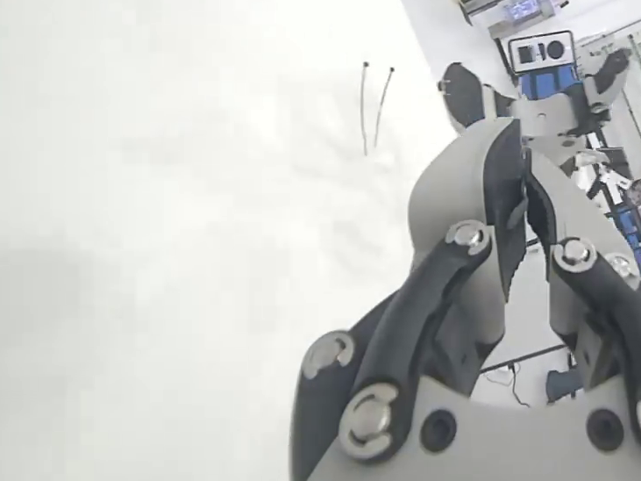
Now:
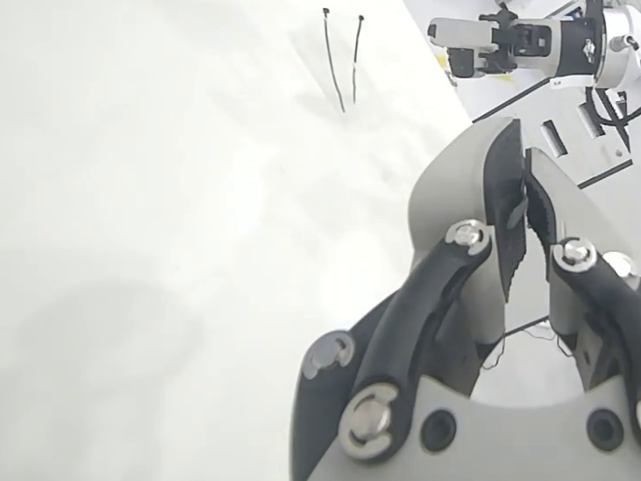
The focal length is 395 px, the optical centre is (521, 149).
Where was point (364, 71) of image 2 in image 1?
[386, 117]
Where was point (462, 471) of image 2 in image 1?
on the gripper
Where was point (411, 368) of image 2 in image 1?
on the gripper
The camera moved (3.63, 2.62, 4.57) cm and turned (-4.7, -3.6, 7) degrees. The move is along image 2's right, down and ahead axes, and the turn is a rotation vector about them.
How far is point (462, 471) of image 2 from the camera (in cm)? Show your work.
Match in image 1: it moves with the camera, so can't triangulate
Depth ~ 5.8 cm
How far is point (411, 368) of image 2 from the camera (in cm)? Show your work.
Match in image 1: it moves with the camera, so can't triangulate
Depth ~ 6.8 cm
